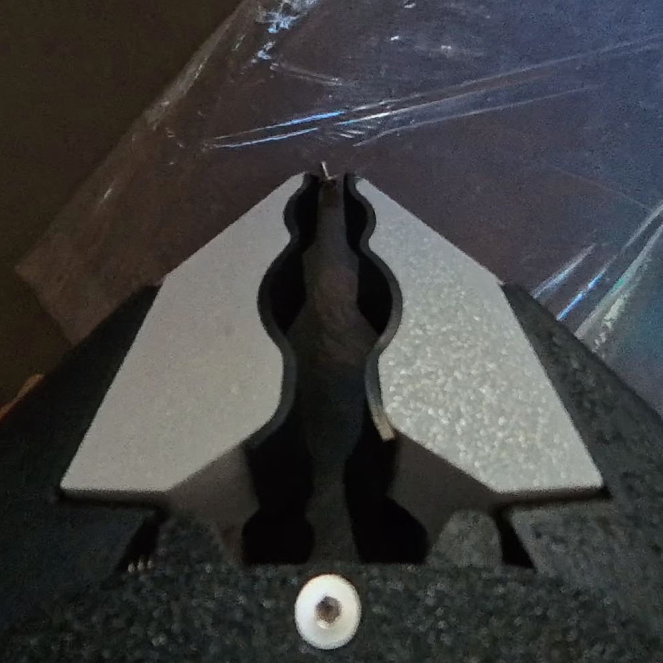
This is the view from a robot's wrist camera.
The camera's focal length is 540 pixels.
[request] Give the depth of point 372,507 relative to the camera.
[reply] 5.7in
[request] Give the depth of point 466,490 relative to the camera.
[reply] 2.7in
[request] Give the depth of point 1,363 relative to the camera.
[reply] 6.0in
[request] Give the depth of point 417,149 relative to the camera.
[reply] 5.9in
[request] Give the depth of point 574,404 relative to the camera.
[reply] 3.0in
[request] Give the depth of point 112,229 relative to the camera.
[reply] 6.0in
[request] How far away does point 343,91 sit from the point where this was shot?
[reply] 6.0in
